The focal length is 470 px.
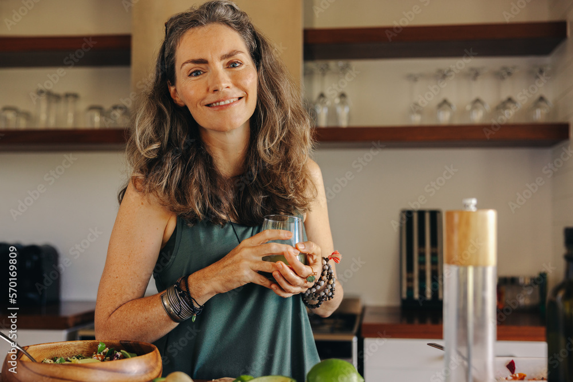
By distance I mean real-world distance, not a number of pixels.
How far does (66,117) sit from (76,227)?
2.11ft

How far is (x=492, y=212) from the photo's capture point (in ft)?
1.76

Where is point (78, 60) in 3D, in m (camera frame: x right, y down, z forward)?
(-1.19, -0.75, 2.68)

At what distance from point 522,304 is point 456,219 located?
6.75 ft

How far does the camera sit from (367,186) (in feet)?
8.57

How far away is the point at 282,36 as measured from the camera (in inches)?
90.4

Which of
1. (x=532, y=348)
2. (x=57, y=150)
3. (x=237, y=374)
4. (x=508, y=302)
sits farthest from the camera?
(x=57, y=150)

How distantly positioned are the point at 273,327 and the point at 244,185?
35 cm

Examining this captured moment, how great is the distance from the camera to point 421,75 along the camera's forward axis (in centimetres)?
257

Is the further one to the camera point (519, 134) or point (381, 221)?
point (381, 221)

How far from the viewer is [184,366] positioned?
103 cm

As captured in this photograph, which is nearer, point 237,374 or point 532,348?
point 237,374

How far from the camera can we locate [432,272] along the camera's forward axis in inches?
93.6

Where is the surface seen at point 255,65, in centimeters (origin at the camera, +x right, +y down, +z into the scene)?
(-8, -33, 124)

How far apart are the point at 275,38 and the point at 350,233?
1.11 m

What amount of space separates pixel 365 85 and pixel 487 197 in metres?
0.90

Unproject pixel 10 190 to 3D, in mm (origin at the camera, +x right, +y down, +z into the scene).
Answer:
(-1674, -3, 2838)

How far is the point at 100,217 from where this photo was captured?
2756 mm

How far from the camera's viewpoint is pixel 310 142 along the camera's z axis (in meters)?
1.37

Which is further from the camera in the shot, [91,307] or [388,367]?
[91,307]

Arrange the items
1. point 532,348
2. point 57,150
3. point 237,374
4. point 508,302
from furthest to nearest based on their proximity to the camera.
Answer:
point 57,150 > point 508,302 > point 532,348 > point 237,374

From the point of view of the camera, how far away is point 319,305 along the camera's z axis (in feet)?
3.54

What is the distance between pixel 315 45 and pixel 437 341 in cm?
152
